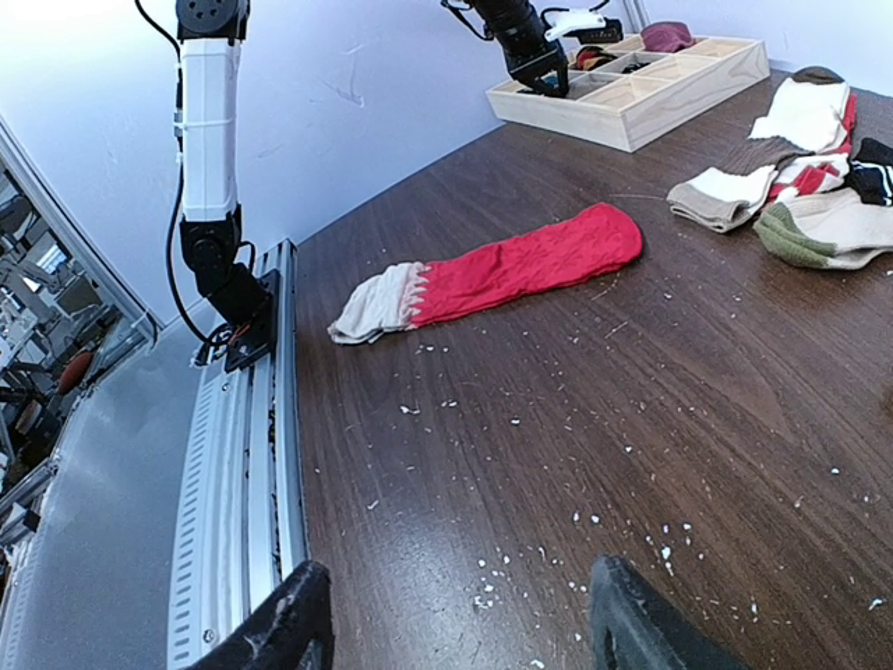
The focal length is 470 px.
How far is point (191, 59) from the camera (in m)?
0.355
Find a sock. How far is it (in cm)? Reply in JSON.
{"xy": [826, 229], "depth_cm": 24.0}
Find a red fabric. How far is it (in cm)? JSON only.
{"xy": [583, 247], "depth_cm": 35.2}
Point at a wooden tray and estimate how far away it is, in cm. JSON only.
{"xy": [667, 90], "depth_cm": 42.5}
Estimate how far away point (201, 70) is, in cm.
36.6
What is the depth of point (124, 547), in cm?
34.6
